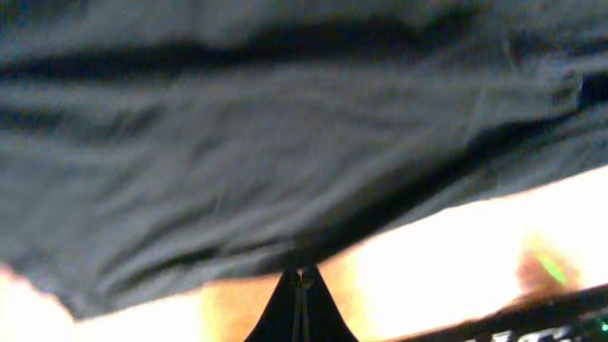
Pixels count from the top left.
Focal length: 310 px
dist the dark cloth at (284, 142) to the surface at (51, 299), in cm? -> 23.3 centimeters
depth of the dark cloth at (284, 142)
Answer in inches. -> 7.6 inches
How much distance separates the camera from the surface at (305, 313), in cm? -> 6.6 centimeters
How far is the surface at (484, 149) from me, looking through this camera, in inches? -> 8.5 inches
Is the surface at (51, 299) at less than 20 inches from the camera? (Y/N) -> Y
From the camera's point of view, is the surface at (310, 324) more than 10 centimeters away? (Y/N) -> N
